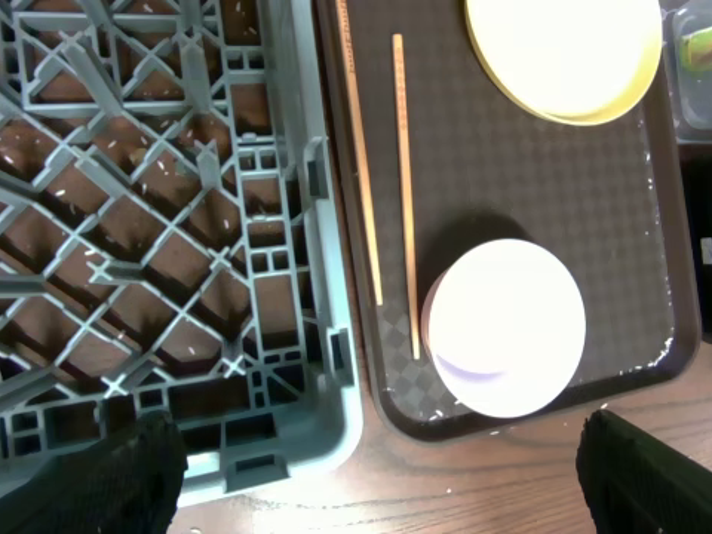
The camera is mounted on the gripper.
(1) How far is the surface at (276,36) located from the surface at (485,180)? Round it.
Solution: They're about 18 cm apart.
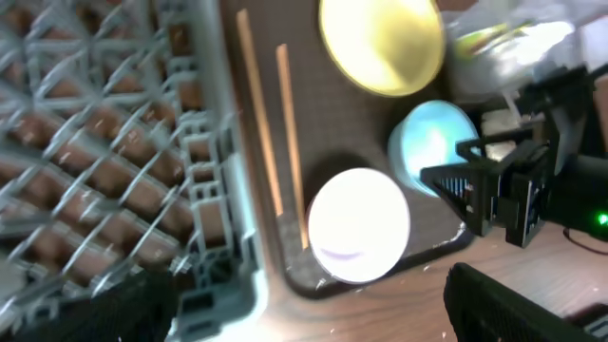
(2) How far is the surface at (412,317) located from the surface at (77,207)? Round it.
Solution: They're about 40 cm apart.
